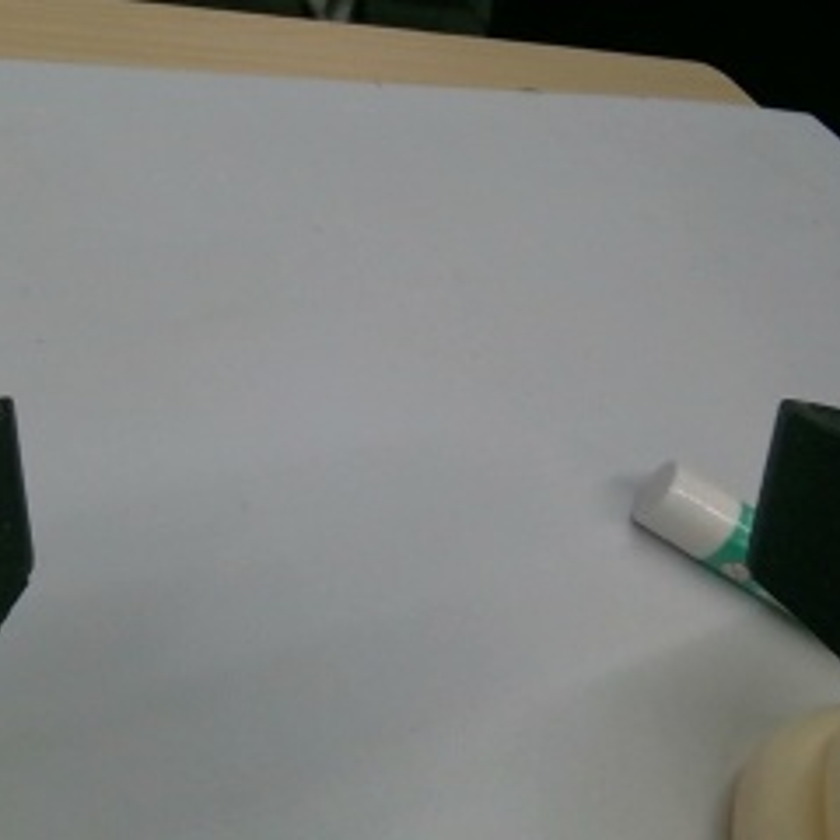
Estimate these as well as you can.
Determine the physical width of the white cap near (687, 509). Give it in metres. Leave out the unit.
0.023
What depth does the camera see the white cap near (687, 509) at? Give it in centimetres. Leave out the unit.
25.7
